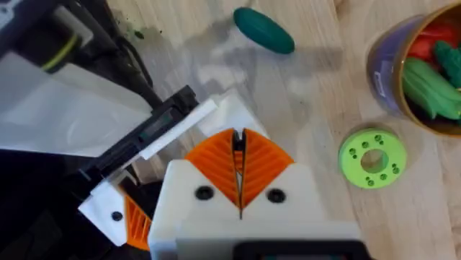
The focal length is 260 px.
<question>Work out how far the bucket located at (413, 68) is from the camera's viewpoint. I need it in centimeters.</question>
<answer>28.2</answer>
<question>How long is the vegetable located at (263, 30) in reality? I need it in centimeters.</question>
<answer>9.0</answer>
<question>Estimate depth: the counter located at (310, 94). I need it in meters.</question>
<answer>0.374</answer>
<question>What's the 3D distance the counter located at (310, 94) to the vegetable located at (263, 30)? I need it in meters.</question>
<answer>0.112</answer>
